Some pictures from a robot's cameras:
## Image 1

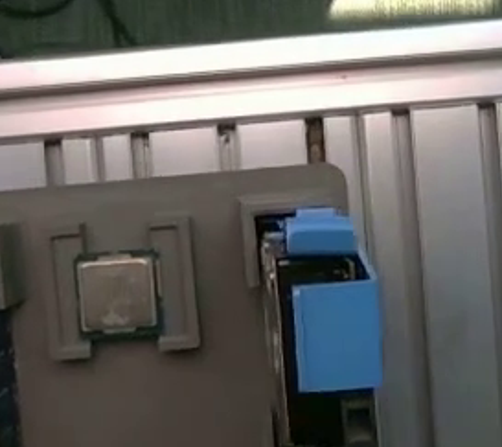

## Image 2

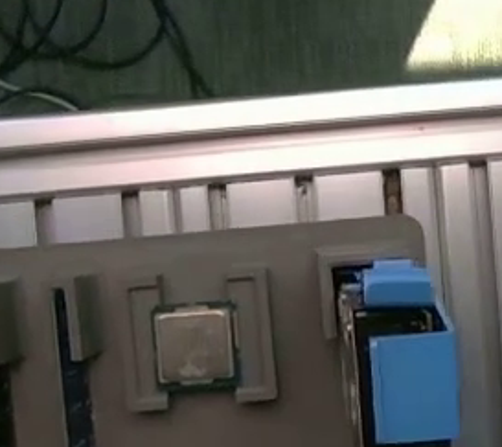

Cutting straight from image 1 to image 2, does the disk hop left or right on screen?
Right.

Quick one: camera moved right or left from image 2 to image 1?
Right.

